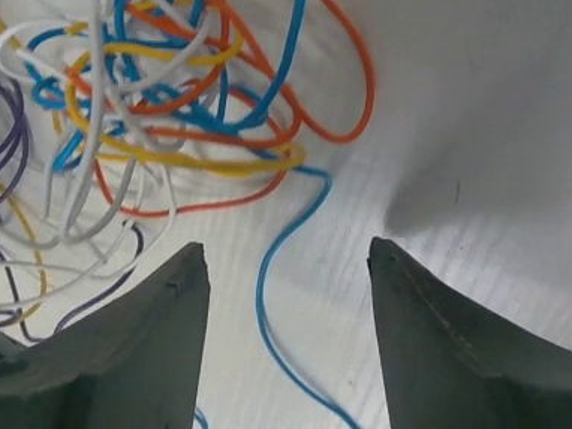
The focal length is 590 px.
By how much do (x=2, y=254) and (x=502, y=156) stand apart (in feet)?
0.666

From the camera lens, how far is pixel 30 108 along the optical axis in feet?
0.645

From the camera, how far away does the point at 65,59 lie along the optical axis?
0.579 ft

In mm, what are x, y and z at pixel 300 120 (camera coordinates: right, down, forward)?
(4, -26, 156)

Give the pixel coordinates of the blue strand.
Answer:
(264,265)

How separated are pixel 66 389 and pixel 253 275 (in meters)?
0.138

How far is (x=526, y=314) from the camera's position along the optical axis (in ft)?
0.548

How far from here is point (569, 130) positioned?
13.5cm

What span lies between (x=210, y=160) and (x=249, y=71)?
0.108ft

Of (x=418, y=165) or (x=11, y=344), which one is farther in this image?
(x=11, y=344)

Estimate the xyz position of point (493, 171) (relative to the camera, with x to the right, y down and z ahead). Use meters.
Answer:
(0.053, -0.011, 0.148)

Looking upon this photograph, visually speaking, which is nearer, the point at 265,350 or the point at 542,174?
the point at 542,174

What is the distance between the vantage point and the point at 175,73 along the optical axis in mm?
145

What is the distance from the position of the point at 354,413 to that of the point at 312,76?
0.130 metres

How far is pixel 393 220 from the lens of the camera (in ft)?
0.548

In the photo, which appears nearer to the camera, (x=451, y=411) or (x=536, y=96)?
(x=451, y=411)

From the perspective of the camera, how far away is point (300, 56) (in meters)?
0.150

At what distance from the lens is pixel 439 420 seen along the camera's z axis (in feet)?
0.274
